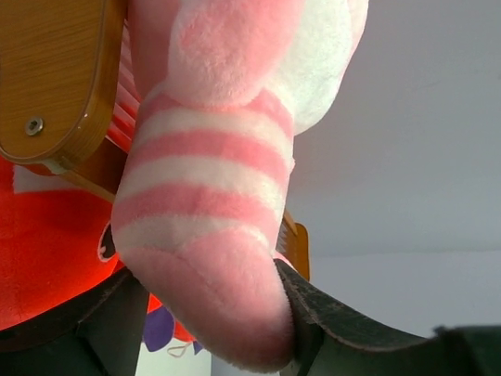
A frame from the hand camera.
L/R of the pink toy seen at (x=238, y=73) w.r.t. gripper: Right.
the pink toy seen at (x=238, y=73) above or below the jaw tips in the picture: Above.
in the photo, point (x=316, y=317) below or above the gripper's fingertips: Below.
